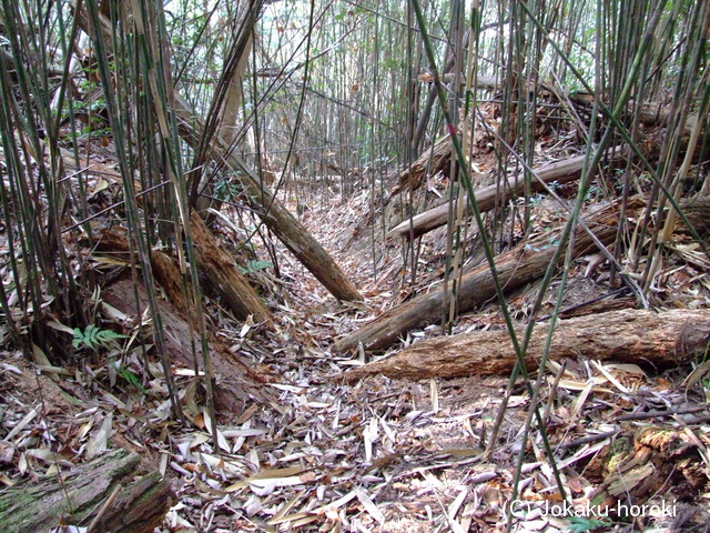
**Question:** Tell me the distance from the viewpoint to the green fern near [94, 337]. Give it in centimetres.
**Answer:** About 267.7 centimetres.

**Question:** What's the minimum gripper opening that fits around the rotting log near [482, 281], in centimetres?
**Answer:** Around 19.9 centimetres across.

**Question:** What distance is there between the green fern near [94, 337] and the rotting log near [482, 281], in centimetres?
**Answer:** Close to 211.2 centimetres.

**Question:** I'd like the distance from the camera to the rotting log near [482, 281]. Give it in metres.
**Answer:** Its depth is about 3.618 metres.

